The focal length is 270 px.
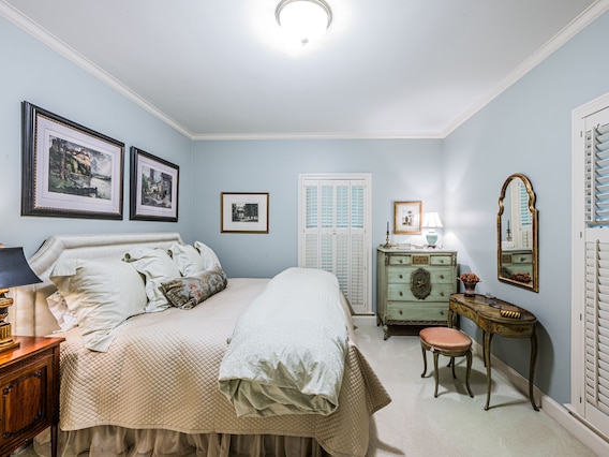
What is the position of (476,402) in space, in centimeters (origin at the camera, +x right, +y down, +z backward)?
(138, 140, -208)

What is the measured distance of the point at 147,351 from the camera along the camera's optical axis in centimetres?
165

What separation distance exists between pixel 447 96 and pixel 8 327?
381 cm

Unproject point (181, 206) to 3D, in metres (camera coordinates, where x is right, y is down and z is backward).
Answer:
(-1.69, -0.30, -3.81)

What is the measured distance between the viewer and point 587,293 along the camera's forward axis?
64.2 inches

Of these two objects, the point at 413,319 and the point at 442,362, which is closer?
the point at 442,362

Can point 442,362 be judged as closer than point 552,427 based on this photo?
No

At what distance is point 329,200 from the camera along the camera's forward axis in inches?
153

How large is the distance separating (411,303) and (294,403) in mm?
2358

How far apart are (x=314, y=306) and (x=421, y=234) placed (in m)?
2.59

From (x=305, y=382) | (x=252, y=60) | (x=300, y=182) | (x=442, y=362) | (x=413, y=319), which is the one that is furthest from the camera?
(x=300, y=182)

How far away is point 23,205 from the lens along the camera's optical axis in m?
1.90

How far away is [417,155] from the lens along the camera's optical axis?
12.4 ft

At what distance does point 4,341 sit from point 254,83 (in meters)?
2.49

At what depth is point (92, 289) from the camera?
181cm

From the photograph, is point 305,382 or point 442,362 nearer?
point 305,382

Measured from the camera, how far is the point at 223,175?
4.03 metres

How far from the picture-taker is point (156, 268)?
232 cm

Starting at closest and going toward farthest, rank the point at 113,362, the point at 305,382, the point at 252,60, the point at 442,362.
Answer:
the point at 305,382 < the point at 113,362 < the point at 252,60 < the point at 442,362

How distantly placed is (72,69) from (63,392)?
2.35 meters

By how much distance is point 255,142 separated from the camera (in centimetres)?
398

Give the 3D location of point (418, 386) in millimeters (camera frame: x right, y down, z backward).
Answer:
(1014, 1395, -2316)

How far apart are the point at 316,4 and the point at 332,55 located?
0.53 meters
